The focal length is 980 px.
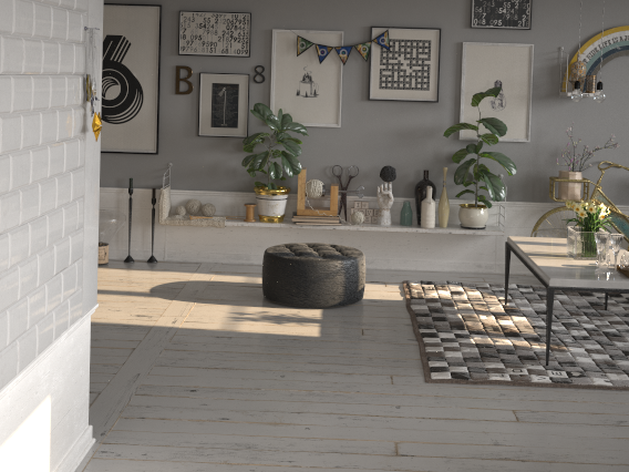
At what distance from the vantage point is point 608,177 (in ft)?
26.4

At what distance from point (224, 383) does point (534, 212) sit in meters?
3.87

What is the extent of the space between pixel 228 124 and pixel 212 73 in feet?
1.45

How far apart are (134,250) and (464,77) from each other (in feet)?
10.1

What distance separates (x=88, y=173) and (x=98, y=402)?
1.35 m

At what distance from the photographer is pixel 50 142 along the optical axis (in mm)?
3390

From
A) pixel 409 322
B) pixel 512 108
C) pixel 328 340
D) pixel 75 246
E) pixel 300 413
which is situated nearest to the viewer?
pixel 75 246

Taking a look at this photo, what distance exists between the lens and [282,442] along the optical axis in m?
4.36

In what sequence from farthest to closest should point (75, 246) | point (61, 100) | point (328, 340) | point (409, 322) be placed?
point (409, 322), point (328, 340), point (75, 246), point (61, 100)

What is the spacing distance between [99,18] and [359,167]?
436 cm

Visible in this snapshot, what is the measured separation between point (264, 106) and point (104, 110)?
141 centimetres

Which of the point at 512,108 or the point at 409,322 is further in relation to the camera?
the point at 512,108

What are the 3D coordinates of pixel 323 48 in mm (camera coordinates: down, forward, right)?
(-1529, 7892, 76)

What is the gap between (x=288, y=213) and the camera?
8.17 m

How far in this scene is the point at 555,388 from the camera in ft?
17.1

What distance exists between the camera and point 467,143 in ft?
26.3

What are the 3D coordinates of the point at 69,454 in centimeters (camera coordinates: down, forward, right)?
(84, 396, -96)

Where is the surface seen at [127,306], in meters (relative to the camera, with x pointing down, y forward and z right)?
(0.46, 6.67, -1.25)

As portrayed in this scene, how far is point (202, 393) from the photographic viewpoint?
16.3 ft

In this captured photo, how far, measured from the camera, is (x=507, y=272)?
6.89 meters

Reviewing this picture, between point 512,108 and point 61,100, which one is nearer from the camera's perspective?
point 61,100

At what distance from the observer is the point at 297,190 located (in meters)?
8.15

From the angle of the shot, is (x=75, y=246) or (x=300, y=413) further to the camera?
(x=300, y=413)
